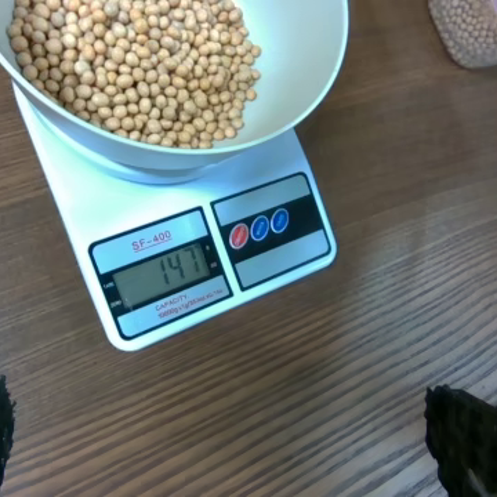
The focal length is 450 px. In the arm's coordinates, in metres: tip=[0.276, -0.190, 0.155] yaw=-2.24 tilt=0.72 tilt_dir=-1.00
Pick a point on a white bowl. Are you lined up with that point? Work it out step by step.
White bowl: at (298, 28)
Where the gripper would land if lowered vertically: (144, 370)
Error right in the picture: about 0.063 m
Error up in the picture: about 0.180 m
Picture right, in the arm's axes = (cos(yaw), sin(yaw)) = (cos(-2.24), sin(-2.24)) = (-0.620, -0.784)
Picture up, in the arm's axes = (-sin(yaw), cos(yaw)) = (0.784, -0.620)
Move = error right * picture right + error up * picture up = 0.063 * (-0.620, -0.784) + 0.180 * (0.784, -0.620) = (0.102, -0.161) m
New position = tip + move = (0.276, -0.190) + (0.102, -0.161) = (0.378, -0.351) m
Distance to move = sqrt(0.102^2 + (-0.161)^2) = 0.191 m
Lined up (within 0.02 m)? 0.191 >= 0.02, so no
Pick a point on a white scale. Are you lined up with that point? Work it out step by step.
White scale: at (191, 246)
Where the gripper would land if lowered vertically: (144, 370)
Error right in the picture: about 0.020 m
Error up in the picture: about 0.070 m
Picture right, in the arm's axes = (cos(yaw), sin(yaw)) = (cos(-2.24), sin(-2.24)) = (-0.620, -0.784)
Picture up, in the arm's axes = (-sin(yaw), cos(yaw)) = (0.784, -0.620)
Move = error right * picture right + error up * picture up = 0.020 * (-0.620, -0.784) + 0.070 * (0.784, -0.620) = (0.042, -0.059) m
New position = tip + move = (0.276, -0.190) + (0.042, -0.059) = (0.318, -0.249) m
Distance to move = sqrt(0.042^2 + (-0.059)^2) = 0.072 m
Lined up (within 0.02 m)? 0.072 >= 0.02, so no
